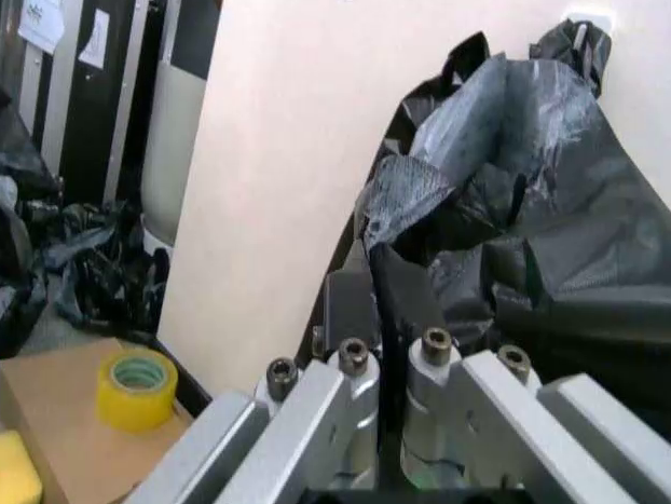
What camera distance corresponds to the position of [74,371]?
1.894 ft

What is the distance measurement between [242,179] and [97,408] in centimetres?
36.3

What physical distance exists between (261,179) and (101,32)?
2.198 ft

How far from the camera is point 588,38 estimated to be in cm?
35.8

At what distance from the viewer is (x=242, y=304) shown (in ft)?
2.09

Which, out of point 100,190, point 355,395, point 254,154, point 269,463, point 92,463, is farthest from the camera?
point 100,190

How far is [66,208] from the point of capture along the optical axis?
3.068 feet

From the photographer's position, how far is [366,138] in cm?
52.0

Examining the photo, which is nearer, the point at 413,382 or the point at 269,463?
the point at 269,463

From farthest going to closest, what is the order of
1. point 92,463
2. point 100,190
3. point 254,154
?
point 100,190 → point 254,154 → point 92,463

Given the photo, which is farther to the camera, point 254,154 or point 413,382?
point 254,154

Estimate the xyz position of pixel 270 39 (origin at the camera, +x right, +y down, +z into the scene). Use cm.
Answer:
(-11.6, -28.1, 61.4)

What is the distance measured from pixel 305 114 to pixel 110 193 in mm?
772

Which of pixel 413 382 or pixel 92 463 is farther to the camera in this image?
pixel 92 463

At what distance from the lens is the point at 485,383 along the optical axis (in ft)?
0.24

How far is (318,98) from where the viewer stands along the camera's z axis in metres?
0.56

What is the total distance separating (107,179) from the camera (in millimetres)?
1011

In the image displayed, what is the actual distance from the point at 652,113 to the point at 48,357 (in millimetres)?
881

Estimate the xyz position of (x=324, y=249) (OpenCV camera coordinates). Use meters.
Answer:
(-0.019, -0.003, 0.554)

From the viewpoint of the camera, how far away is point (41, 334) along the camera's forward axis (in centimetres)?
70.3

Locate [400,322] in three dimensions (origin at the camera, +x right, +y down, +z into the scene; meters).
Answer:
(0.018, 0.015, 0.100)

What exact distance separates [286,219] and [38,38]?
75.1 centimetres

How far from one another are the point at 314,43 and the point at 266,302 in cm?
33.4
